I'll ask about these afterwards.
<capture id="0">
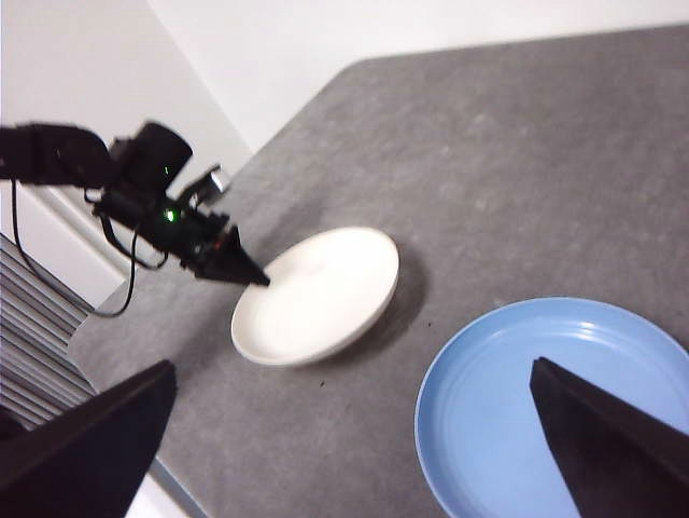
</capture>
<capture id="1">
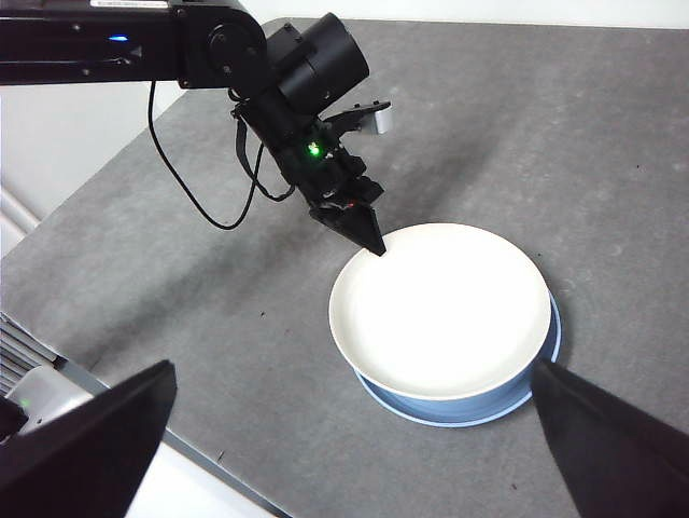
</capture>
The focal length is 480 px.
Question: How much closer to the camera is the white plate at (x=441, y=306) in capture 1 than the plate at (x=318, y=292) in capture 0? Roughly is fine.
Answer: 78 mm.

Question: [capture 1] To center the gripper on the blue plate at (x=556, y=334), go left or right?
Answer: Right.

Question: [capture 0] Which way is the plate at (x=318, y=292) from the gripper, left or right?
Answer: Left.

